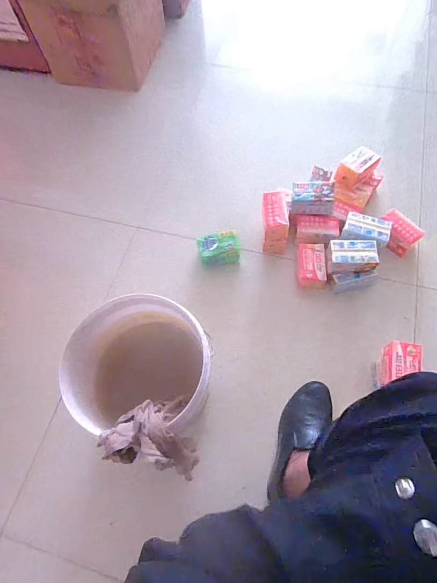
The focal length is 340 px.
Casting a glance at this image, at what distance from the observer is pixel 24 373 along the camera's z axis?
84.9 centimetres

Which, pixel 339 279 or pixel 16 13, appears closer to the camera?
pixel 339 279

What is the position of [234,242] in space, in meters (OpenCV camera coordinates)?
(0.042, -0.129, 0.903)

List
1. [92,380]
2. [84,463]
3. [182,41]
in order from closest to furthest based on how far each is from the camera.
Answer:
1. [92,380]
2. [84,463]
3. [182,41]

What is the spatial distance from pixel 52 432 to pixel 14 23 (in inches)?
51.08

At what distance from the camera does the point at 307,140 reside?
4.024 feet

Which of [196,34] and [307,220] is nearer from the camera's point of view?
[307,220]

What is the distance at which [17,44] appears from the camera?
1.241m

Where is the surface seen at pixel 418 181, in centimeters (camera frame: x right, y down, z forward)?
(59.1, -32.5, 101.6)

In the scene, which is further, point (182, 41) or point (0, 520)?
point (182, 41)

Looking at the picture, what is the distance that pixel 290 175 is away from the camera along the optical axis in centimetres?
125.9

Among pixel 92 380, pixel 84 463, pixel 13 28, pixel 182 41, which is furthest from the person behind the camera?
pixel 182 41

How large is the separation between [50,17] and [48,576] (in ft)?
4.957

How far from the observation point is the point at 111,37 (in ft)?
3.589

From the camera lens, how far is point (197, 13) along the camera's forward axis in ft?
4.719

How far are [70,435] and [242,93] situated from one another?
1260mm

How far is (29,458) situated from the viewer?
2.583ft

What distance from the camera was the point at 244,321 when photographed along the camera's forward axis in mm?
933

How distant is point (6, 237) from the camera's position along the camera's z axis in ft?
3.393

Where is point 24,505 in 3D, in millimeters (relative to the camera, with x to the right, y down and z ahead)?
(-422, 468, 750)

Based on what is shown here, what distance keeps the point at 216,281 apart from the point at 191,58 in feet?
3.615

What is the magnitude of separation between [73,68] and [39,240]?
0.673 meters

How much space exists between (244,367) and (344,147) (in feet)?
2.670
